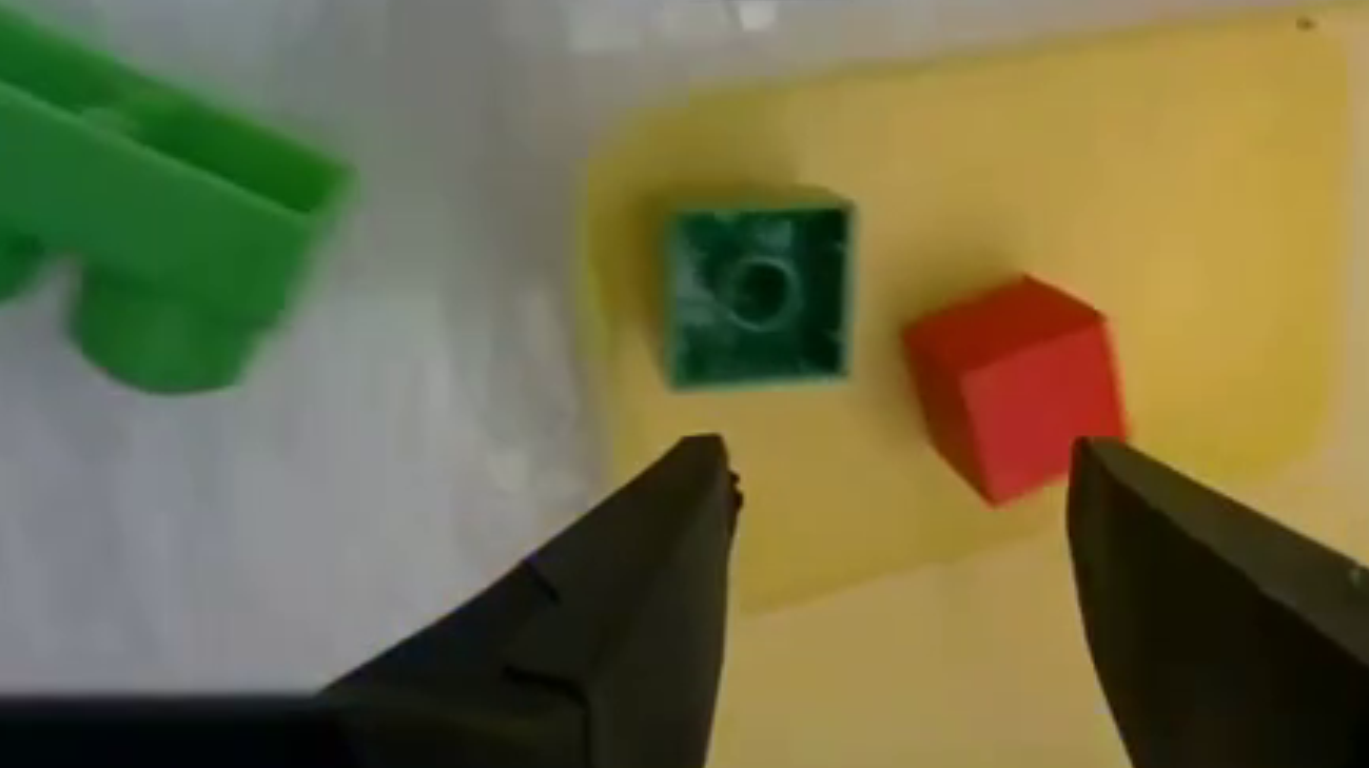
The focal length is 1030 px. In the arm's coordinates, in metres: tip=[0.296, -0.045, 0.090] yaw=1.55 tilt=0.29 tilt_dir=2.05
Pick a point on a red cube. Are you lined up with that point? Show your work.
Red cube: at (1013, 380)
Where the gripper would land: (729, 324)
Error right in the picture ≈ 0.052 m
Error up in the picture ≈ -0.011 m
Picture right, in the arm's axes = (cos(yaw), sin(yaw)) = (cos(1.55), sin(1.55)) = (0.021, 1.000)
Picture up, in the arm's axes = (-sin(yaw), cos(yaw)) = (-1.000, 0.021)
Move = error right × picture right + error up × picture up = 0.052 × (0.021, 1.000) + (-0.011) × (-1.000, 0.021) = (0.012, 0.052) m
New position = tip + move = (0.296, -0.045) + (0.012, 0.052) = (0.308, 0.007) m
Length of the move = √(0.012² + 0.052²) = 0.053 m
Lined up (within 0.02 m)? 0.053 ≥ 0.02, so no
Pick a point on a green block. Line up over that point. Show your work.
Green block: at (754, 292)
Where the gripper would land: (729, 324)
Error right in the picture ≈ 0.005 m
Error up in the picture ≈ 0.006 m
Picture right, in the arm's axes = (cos(yaw), sin(yaw)) = (cos(1.55), sin(1.55)) = (0.021, 1.000)
Picture up, in the arm's axes = (-sin(yaw), cos(yaw)) = (-1.000, 0.021)
Move = error right × picture right + error up × picture up = 0.005 × (0.021, 1.000) + 0.006 × (-1.000, 0.021) = (-0.006, 0.005) m
New position = tip + move = (0.296, -0.045) + (-0.006, 0.005) = (0.290, -0.040) m
Length of the move = √((-0.006)² + 0.005²) = 0.008 m
Lined up before moving (within 0.02 m)? 0.008 < 0.02, so yes
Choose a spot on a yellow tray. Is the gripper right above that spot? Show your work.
Yellow tray: at (1203, 169)
Where the gripper would land: (729, 324)
Error right in the picture ≈ 0.110 m
Error up in the picture ≈ 0.026 m
Picture right, in the arm's axes = (cos(yaw), sin(yaw)) = (cos(1.55), sin(1.55)) = (0.021, 1.000)
Picture up, in the arm's axes = (-sin(yaw), cos(yaw)) = (-1.000, 0.021)
Move = error right × picture right + error up × picture up = 0.110 × (0.021, 1.000) + 0.026 × (-1.000, 0.021) = (-0.024, 0.111) m
New position = tip + move = (0.296, -0.045) + (-0.024, 0.111) = (0.272, 0.066) m
Length of the move = √((-0.024)² + 0.111²) = 0.114 m
Lined up (within 0.02 m)? 0.114 ≥ 0.02, so no
